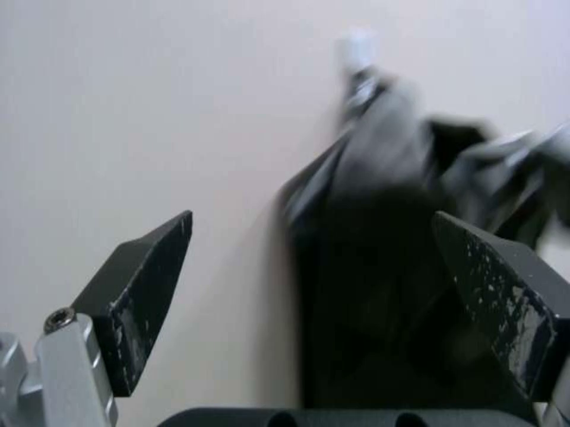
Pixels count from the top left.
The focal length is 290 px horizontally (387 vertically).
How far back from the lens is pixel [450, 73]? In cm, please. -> about 46.7cm
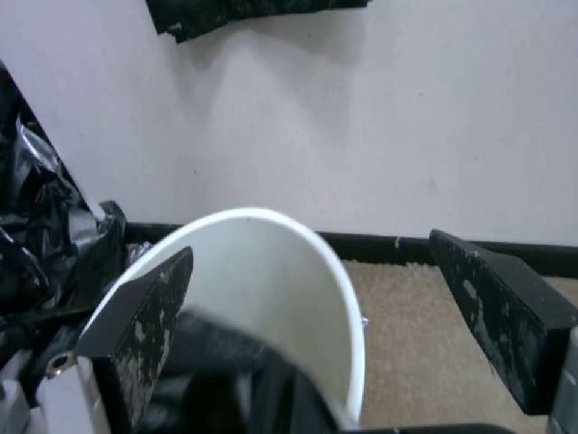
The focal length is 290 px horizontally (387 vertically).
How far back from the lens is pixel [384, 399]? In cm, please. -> about 46.2cm
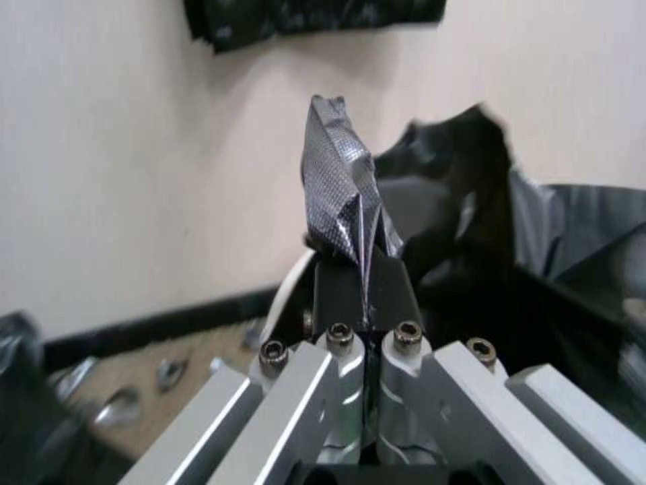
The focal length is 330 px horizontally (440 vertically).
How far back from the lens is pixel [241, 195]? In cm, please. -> about 52.6cm
